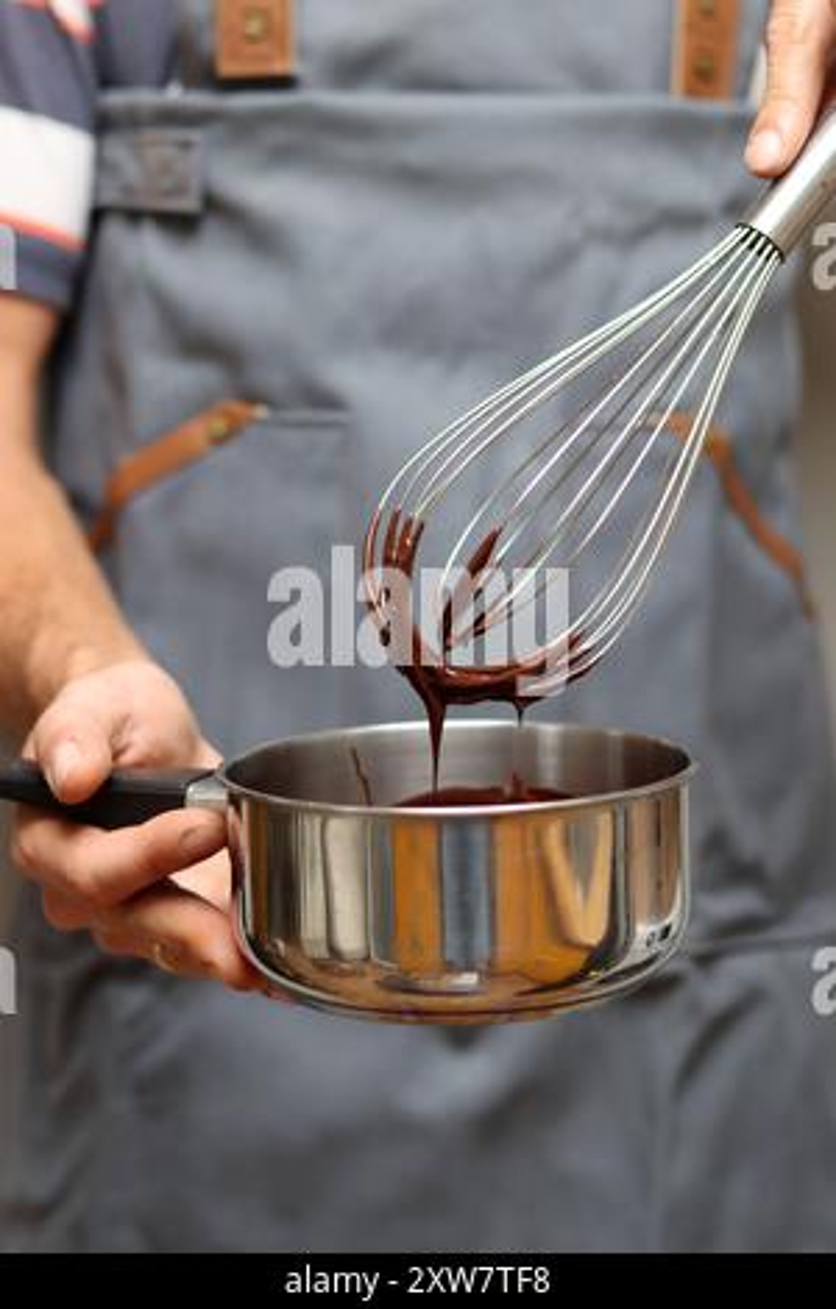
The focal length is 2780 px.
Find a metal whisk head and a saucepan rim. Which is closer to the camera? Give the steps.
Metal whisk head: pixel (581, 466), depth ≈ 110.6 cm
Saucepan rim: pixel (463, 809), depth ≈ 77.4 cm
Depths: 77.4 < 110.6
Closer to the camera: saucepan rim
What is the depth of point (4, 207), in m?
1.127
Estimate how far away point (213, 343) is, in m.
1.121
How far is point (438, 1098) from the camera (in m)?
1.119
